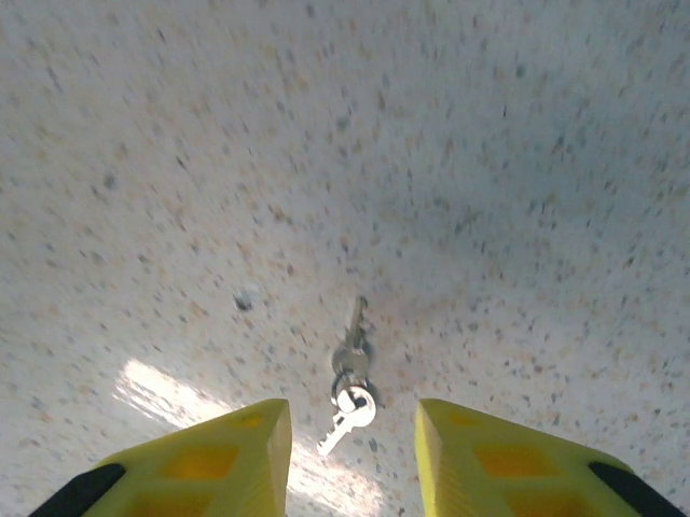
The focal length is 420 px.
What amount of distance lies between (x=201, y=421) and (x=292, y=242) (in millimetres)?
77

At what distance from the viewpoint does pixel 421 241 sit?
0.491ft

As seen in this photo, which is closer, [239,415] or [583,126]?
[239,415]

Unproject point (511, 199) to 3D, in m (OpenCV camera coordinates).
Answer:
(0.058, -0.022, 0.147)

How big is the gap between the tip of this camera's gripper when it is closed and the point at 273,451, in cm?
2.3

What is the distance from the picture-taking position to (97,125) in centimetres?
14.8

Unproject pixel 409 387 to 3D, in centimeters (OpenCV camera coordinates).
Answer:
(2.3, 4.6, 15.6)

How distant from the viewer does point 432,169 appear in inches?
5.78

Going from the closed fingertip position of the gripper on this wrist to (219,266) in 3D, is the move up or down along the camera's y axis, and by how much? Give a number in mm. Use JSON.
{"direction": "up", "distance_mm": 33}

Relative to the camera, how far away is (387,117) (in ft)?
0.477

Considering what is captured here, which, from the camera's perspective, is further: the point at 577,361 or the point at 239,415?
the point at 577,361

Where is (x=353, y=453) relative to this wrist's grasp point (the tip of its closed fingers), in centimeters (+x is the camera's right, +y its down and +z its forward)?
(0.1, 3.8, 6.6)

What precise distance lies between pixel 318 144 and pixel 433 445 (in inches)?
4.17

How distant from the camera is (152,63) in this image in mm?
145

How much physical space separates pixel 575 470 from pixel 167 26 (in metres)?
0.168

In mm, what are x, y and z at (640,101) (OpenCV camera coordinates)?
(101, -55, 143)

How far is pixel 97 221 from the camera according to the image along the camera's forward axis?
15.1cm

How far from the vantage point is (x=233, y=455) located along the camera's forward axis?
6.8 centimetres

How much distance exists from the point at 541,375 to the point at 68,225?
0.594ft

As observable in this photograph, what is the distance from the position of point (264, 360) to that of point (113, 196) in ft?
0.263

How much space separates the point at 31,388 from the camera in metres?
0.159

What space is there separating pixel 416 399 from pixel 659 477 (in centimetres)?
9.7

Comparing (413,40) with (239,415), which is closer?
(239,415)

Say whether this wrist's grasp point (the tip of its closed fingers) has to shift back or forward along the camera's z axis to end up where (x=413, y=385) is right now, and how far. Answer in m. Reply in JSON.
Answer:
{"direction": "forward", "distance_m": 0.062}

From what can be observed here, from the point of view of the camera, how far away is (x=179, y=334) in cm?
15.5
